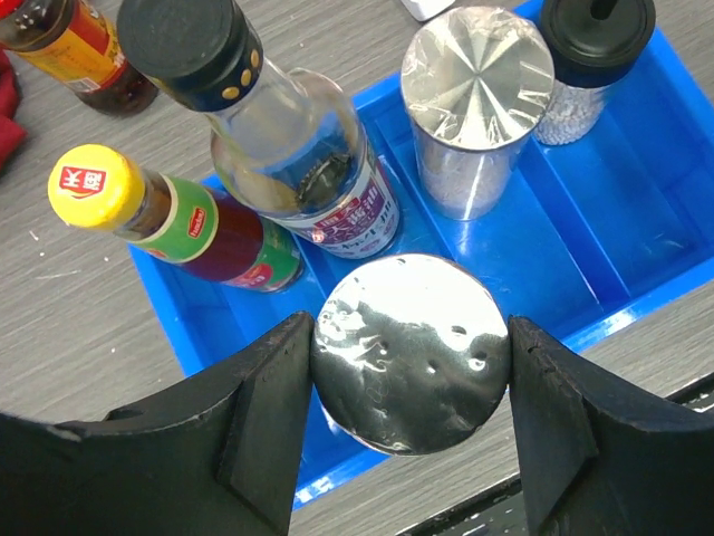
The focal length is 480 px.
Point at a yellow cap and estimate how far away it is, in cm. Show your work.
Position in the image: (95, 181)
Endpoints: (77, 225), (115, 151)
Span in pixels = √((115 - 77)² + (225 - 151)²) = 83 px
Real span ≈ 3.2 cm
Depth = focal length · real span / span in pixels = 480 · 3.2 / 83 = 18.5 cm
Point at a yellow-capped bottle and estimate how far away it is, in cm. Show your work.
Position in the image: (174, 217)
Endpoints: (161, 258), (192, 183)
Span in pixels = √((192 - 161)² + (258 - 183)²) = 81 px
Real span ≈ 3.8 cm
Depth = focal length · real span / span in pixels = 480 · 3.8 / 81 = 22.5 cm
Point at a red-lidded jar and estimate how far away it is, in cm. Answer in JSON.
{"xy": [56, 32], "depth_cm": 30.0}
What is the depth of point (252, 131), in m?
0.156
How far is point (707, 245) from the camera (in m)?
0.333
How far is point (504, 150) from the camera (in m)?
0.216
